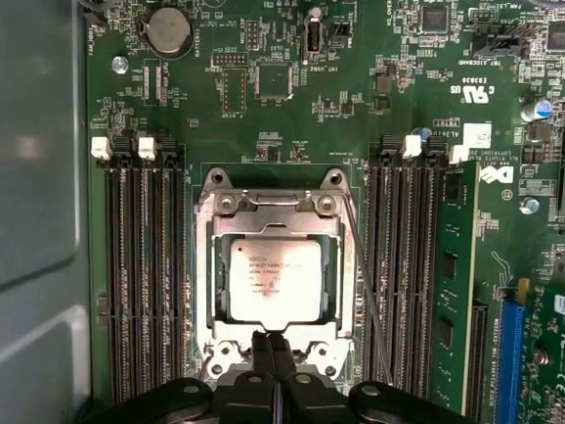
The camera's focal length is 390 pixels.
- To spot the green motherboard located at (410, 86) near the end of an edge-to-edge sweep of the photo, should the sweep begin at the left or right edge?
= left
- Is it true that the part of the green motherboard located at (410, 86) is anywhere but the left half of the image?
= yes
